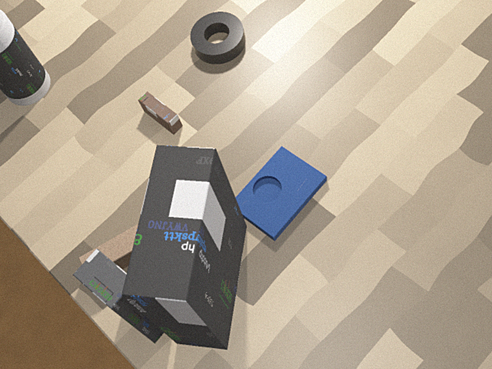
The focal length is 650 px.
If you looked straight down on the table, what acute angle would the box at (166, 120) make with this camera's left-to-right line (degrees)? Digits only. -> 43
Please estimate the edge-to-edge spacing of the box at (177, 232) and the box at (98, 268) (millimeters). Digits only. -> 7
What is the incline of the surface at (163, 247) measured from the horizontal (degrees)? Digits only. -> 0
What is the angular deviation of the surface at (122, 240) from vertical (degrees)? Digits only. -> 90
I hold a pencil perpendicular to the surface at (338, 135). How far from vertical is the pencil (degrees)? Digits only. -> 0
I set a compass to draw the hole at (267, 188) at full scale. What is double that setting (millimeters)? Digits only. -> 32
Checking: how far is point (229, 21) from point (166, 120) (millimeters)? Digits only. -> 158
